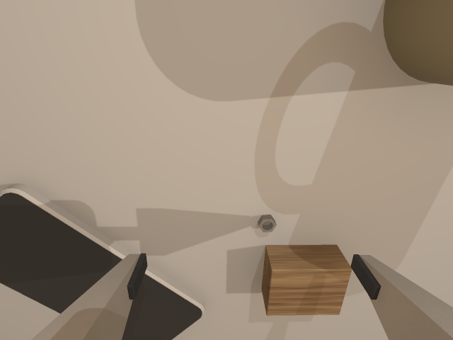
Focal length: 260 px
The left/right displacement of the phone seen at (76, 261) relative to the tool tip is 4 inches to the left.
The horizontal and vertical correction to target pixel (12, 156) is 5 inches to the left and 1 inch up.
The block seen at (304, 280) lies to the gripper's right.
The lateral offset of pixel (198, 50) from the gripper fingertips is 1 inch to the left.
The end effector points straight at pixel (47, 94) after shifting 4 inches to the left and 3 inches up.
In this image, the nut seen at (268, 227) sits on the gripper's right.
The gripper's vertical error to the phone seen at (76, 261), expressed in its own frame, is 1 inch down.
